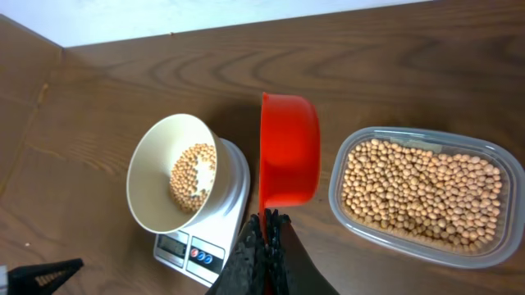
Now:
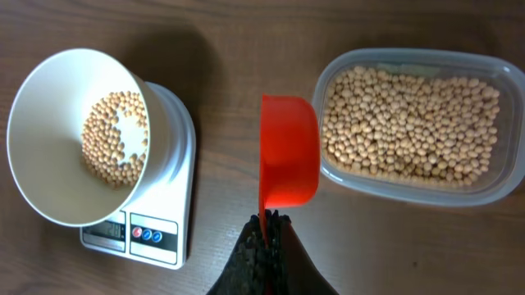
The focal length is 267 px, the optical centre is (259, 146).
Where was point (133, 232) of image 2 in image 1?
[191, 252]
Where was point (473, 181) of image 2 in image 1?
[479, 248]
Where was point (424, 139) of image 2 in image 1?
[435, 205]
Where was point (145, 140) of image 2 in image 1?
[212, 180]
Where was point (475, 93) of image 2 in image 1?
[477, 168]
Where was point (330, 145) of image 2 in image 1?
[348, 199]
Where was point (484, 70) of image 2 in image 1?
[478, 150]
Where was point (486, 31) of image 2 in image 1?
[507, 117]
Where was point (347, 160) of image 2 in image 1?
[361, 213]
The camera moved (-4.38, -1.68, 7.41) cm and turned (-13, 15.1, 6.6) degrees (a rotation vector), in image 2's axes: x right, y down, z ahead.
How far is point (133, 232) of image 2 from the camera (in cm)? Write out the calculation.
Same point in image 1: (191, 252)
Lens distortion: small
Without the rotation = (191, 252) rotated by (13, -15.1, -6.6) degrees = (127, 205)
Parallax in y = 205 − 232 = -27 px
Pixels from centre = 205 − 146 = 59 px
Depth = (focal length × move down − pixels from centre × move ahead) / parallax = (267 × (-1.68) − 59 × 7.41) / (-27) = (-448.56 − 437.19) / (-27) = -885.75 / (-27) = 32.8 cm
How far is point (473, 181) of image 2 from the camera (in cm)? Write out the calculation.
Same point in image 1: (479, 248)
Lens distortion: small
Without the rotation = (479, 248) rotated by (13, -15.1, -6.6) degrees = (378, 156)
Parallax in x = 378 − 473 = -95 px
Pixels from centre = 378 − 259 = 119 px
Depth = (focal length × move right − pixels from centre × move ahead) / parallax = (267 × (-4.38) − 119 × 7.41) / (-95) = (-1169.46 − 881.79) / (-95) = -2051.25 / (-95) = 21.6 cm
